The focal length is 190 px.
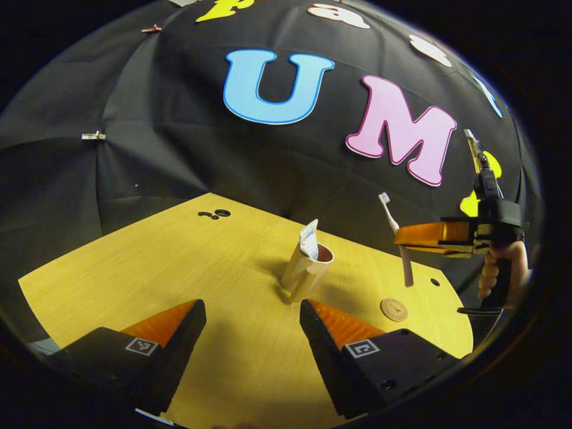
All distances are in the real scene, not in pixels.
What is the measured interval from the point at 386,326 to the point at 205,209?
0.621 meters

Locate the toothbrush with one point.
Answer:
(392, 222)

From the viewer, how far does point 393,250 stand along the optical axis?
2.079 feet

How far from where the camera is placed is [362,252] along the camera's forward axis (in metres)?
0.583

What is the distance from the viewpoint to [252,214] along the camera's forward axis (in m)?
0.642

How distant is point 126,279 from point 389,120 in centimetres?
75.7

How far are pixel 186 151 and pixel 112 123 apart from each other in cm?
34.9

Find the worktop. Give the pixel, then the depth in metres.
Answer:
(143,268), 0.263 metres

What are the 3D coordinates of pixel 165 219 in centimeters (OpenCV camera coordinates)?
(-31.8, 1.4, 43.7)

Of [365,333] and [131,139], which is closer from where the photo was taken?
[365,333]

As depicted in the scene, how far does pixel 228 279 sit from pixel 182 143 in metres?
0.564

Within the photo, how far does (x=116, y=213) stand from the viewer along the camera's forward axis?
517 mm

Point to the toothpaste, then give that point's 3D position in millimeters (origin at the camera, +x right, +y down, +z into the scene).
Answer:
[310,239], at (44, 48, 328)

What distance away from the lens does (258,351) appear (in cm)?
20.1

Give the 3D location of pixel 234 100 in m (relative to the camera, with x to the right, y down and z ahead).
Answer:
(-0.143, -0.407, 0.481)

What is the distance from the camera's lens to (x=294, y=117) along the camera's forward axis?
0.492 m

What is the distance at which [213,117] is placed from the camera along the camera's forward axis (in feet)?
1.739

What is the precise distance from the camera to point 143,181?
56.1cm

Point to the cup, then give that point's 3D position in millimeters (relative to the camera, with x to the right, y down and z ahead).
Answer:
(305, 271), at (32, 98, 281)

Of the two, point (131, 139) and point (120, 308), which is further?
point (131, 139)

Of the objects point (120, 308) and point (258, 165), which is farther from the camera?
point (258, 165)

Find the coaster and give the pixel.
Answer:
[394, 308]
